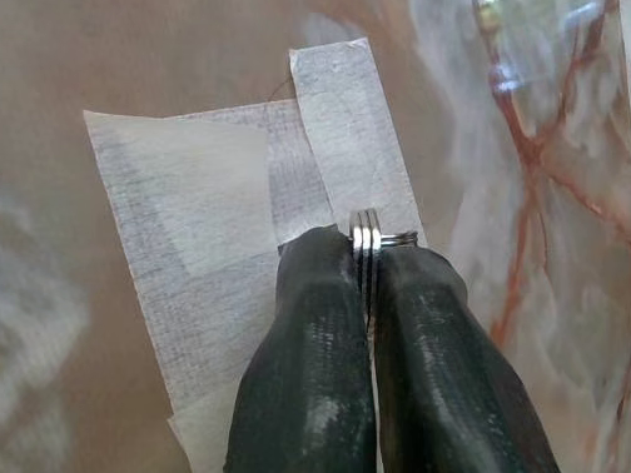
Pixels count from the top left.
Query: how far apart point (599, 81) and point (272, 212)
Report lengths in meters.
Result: 0.218 m.
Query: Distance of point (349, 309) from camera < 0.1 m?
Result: Yes.
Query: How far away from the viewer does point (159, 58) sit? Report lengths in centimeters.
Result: 10.8 cm.
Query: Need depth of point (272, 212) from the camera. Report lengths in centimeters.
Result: 12.7 cm.
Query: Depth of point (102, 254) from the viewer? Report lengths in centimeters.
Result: 10.1 cm.
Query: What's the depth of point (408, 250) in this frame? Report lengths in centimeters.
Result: 10.0 cm.
